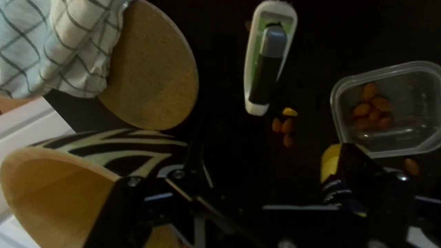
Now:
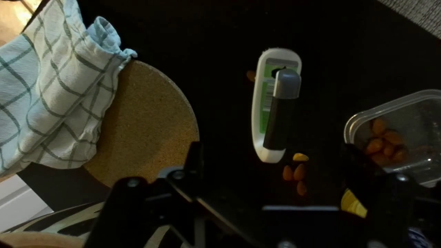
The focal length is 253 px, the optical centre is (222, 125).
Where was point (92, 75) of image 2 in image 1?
[97, 12]
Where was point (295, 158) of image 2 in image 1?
[284, 112]
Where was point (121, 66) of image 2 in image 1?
[125, 4]
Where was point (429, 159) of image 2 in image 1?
[412, 129]
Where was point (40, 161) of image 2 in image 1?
[60, 88]
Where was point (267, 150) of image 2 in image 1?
[251, 103]
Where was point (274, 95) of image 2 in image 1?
[260, 52]
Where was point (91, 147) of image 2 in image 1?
[102, 81]
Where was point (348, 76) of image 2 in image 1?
[348, 37]
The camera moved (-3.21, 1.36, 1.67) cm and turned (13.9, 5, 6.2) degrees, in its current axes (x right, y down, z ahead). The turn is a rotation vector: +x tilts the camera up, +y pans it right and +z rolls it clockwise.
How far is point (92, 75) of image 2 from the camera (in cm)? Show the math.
Match in image 1: (97, 12)
Lens distortion: small
Corrected for the turn = (97, 12) rotated by (-13.9, -5, -6.2) degrees = (70, 91)
Parallax in x = 70 - 92 = -22 px
Pixels from centre = 70 - 222 = -152 px
Depth = (focal length * move right - pixels from centre * move ahead) / parallax = (253 * (-3.21) - (-152) * 1.67) / (-22) = (-812.13 - (-253.84)) / (-22) = -558.29 / (-22) = 25.4 cm
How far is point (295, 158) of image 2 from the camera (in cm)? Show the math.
Match in image 1: (284, 112)
Lens distortion: small
Corrected for the turn = (284, 112) rotated by (-13.9, -5, -6.2) degrees = (263, 168)
Parallax in x = 263 - 295 = -32 px
Pixels from centre = 263 - 222 = 41 px
Depth = (focal length * move right - pixels from centre * move ahead) / parallax = (253 * (-3.21) - 41 * 1.67) / (-32) = (-812.13 - 68.47) / (-32) = -880.6 / (-32) = 27.5 cm
